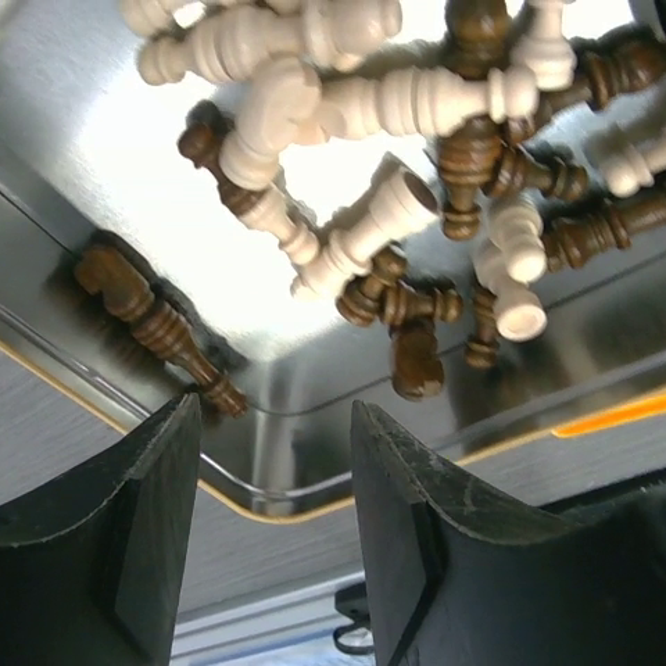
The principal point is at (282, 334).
Input: I'm trying to figure out where the dark brown chessman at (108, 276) is compared to the tips of the gripper fingers. Can you give me x, y, z in centimetres? The axes follow the camera: x right, y down, z forward.
Output: (-5.5, -3.8, 5.1)
Input: Relative to the point where the closed fingertips meet, find the position of the dark brown pawn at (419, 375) along the camera axes x right, y down, z forward. Give the answer in centimetres.
Output: (4.7, -0.5, 4.4)
